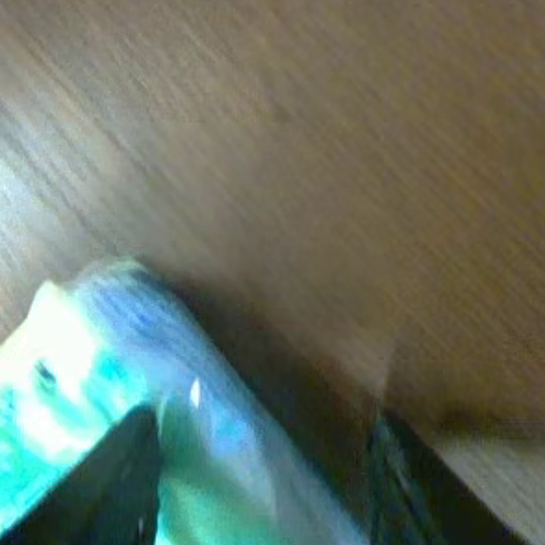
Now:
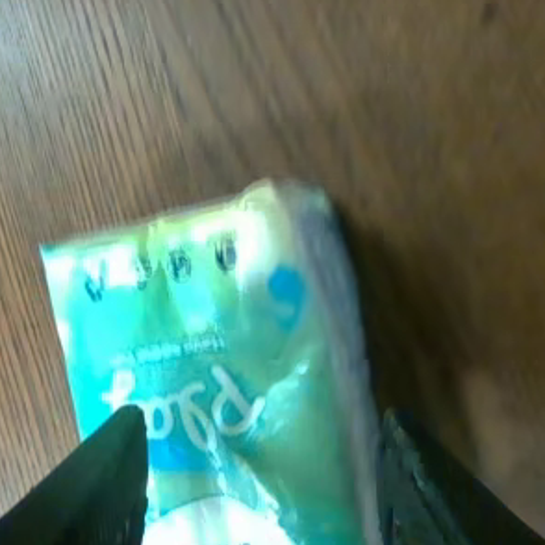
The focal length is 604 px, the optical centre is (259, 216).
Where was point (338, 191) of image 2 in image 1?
[204, 308]
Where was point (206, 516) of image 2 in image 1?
out of view
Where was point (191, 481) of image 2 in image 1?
out of view
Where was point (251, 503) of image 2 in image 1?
out of view
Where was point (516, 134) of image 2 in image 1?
[347, 187]
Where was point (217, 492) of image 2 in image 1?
out of view
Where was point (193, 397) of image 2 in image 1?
out of view
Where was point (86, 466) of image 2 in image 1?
on the gripper
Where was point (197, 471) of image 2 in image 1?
out of view
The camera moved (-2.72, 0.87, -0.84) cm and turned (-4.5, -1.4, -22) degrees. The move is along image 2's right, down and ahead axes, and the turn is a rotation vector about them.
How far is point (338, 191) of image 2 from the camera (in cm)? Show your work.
Match in image 1: (204, 308)
Lens distortion: small
With the camera's turn undone = (204, 308) rotated by (4.5, 1.4, 22) degrees = (198, 237)
Parallax in x = 198 − 338 = -140 px
Pixels from centre = 198 − 259 = -61 px
Depth = (focal length × move right − pixels from centre × move ahead) ÷ parallax = (604 × (-2.72) − (-61) × (-0.84)) ÷ (-140) = (-1642.88 − 51.24) ÷ (-140) = -1694.12 ÷ (-140) = 12.1 cm
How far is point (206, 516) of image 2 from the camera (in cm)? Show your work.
Match in image 1: out of view, so can't triangulate
Depth ≈ 9.3 cm
